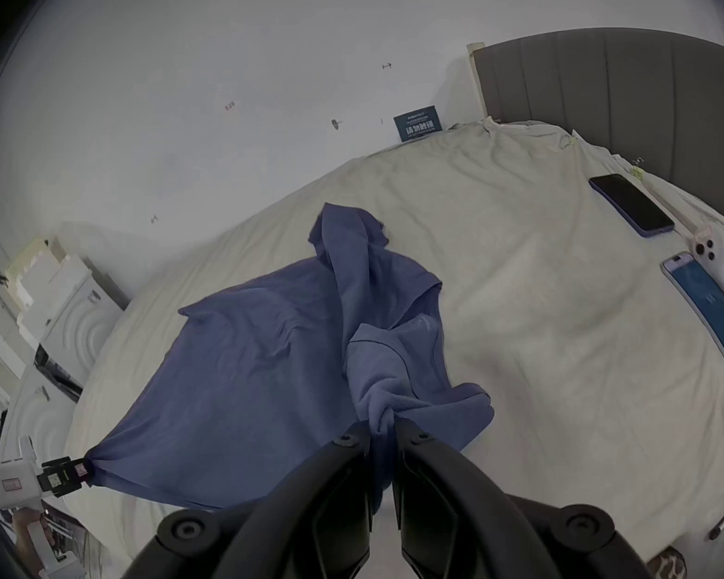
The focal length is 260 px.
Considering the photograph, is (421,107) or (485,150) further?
(421,107)

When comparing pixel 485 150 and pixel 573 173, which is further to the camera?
pixel 485 150

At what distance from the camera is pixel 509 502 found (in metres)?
0.044

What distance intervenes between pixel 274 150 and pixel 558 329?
1.116m

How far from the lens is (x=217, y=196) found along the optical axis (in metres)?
1.043

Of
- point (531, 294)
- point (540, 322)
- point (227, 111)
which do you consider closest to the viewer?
point (540, 322)

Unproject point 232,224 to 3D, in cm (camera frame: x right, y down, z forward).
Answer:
(-60.8, -30.9, 113.4)

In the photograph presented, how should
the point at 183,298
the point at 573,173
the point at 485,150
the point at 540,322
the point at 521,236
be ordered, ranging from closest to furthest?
the point at 540,322
the point at 521,236
the point at 573,173
the point at 485,150
the point at 183,298

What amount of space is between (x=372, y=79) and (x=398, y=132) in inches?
9.64

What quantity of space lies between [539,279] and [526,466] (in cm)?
19.8

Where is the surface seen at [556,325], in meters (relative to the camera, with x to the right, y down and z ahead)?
(0.189, 0.032, 0.210)

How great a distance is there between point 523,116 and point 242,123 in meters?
1.007

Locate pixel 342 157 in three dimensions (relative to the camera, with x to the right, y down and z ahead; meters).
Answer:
(-0.086, -0.545, 1.010)

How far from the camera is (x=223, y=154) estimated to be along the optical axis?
0.936m

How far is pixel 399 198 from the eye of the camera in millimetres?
520

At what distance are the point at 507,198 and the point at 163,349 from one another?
2.543 feet

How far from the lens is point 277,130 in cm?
91.3

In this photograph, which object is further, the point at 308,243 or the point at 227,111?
the point at 227,111

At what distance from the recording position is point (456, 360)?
0.234 metres

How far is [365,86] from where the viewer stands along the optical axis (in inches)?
32.89

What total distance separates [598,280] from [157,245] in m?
1.654

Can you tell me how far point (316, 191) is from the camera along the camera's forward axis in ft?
2.725

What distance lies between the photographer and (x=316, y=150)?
982 mm
